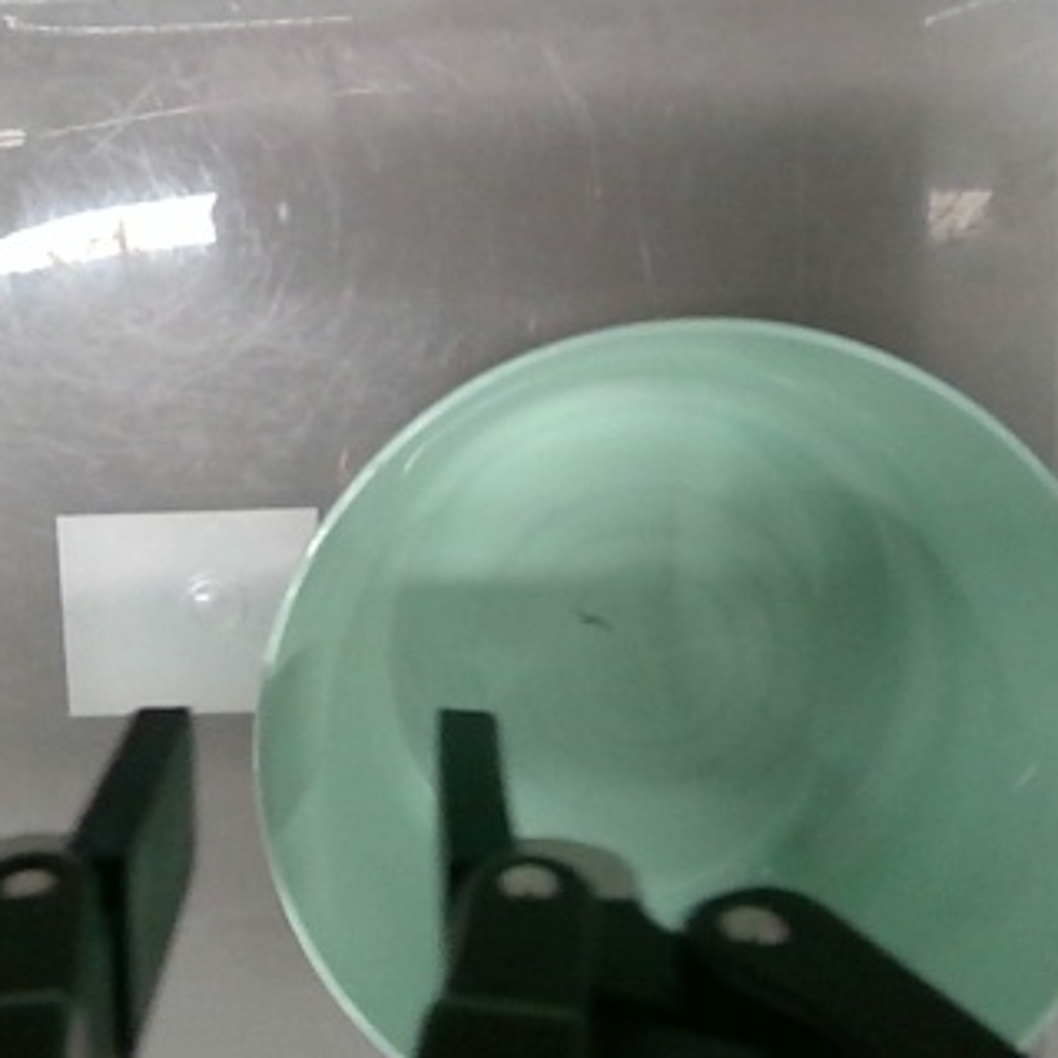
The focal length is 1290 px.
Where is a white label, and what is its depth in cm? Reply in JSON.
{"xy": [164, 608], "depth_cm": 22.1}
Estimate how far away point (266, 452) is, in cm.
21.8
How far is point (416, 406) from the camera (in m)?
0.216
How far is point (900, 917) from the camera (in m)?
0.194
